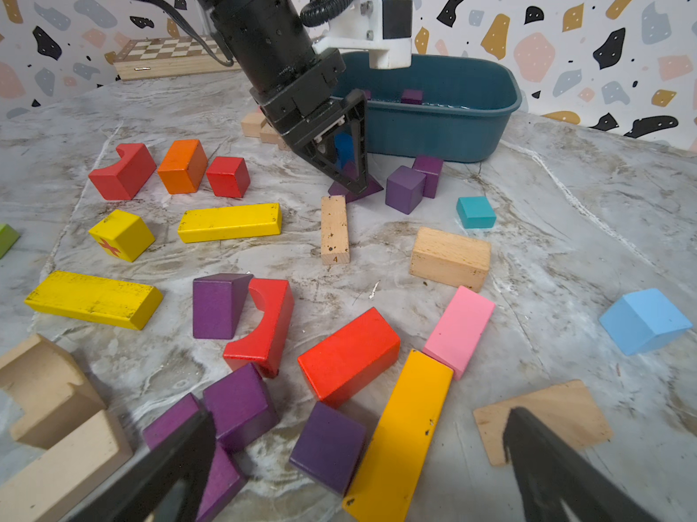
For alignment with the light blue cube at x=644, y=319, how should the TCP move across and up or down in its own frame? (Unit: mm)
right: 183 and down: 34

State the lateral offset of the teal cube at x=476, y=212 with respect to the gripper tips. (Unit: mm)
right: 107

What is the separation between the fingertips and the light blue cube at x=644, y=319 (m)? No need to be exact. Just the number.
0.21

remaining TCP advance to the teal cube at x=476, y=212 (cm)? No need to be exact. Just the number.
21

